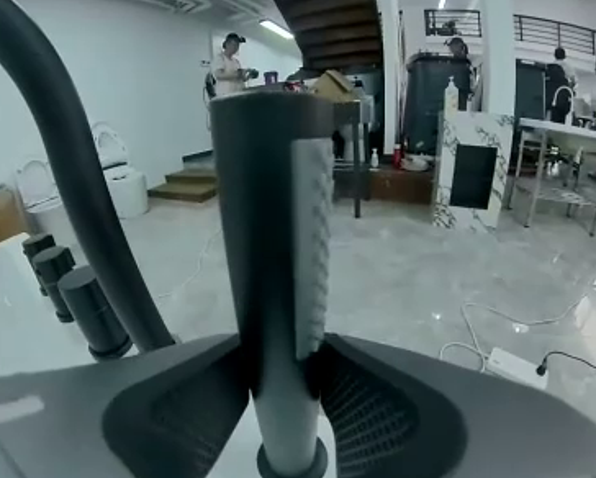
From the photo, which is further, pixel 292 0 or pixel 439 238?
pixel 292 0

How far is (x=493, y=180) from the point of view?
1.401m

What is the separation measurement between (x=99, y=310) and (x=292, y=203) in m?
0.220

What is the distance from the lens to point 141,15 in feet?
6.740

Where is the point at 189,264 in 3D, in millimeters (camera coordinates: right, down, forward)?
(-671, 164, 1454)

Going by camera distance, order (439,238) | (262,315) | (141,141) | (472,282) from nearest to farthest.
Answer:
(262,315)
(472,282)
(439,238)
(141,141)

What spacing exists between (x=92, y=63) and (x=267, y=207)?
3348 mm

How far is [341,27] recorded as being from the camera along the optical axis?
281.5 cm

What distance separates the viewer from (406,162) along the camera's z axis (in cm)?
208.0

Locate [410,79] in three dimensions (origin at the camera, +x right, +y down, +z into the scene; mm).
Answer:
(1082, -1491, 1966)

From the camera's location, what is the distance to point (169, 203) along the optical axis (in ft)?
8.355

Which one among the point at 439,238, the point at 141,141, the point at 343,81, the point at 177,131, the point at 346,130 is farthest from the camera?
the point at 177,131

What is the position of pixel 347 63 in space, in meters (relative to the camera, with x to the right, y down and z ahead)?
(0.851, -2.878, 3.471)

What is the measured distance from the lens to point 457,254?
1.381m

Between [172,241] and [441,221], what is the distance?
6.572 ft

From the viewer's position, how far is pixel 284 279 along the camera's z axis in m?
0.072

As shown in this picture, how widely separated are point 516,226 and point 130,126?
404.6cm

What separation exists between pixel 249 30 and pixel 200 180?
367.6 centimetres

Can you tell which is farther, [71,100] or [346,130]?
[346,130]

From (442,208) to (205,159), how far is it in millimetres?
3284

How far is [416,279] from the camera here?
122.2 centimetres

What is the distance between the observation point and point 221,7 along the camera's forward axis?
3.035m

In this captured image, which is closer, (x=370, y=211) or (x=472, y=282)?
(x=472, y=282)
